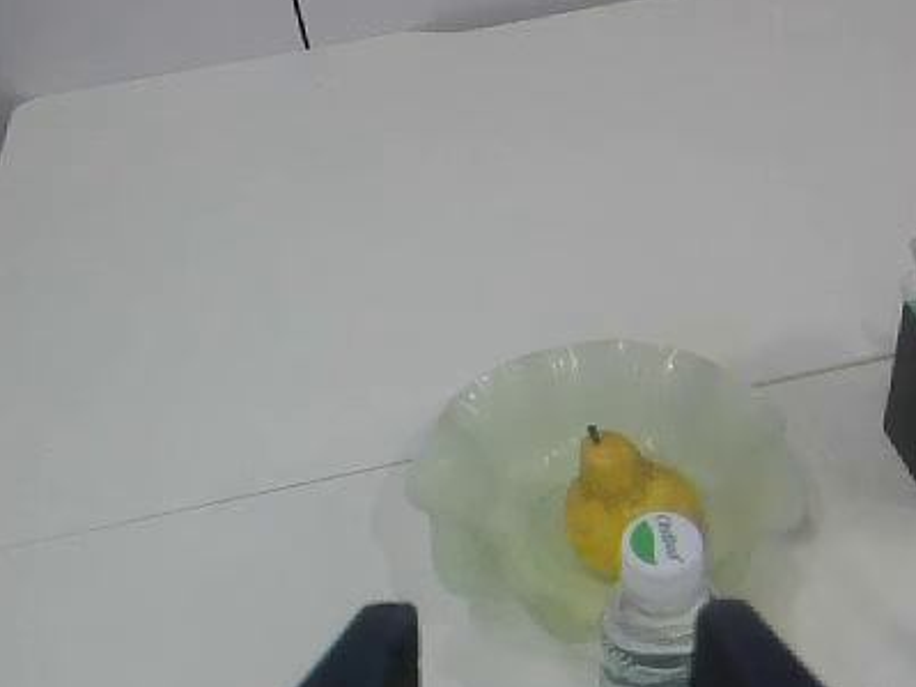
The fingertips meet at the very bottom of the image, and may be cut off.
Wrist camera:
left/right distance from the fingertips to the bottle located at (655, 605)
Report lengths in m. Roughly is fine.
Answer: Just about 0.04 m right.
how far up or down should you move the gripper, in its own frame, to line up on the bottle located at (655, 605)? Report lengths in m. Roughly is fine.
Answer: The gripper should go 0.16 m down.
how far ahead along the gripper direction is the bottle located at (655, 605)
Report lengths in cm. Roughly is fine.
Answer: 27 cm or so.
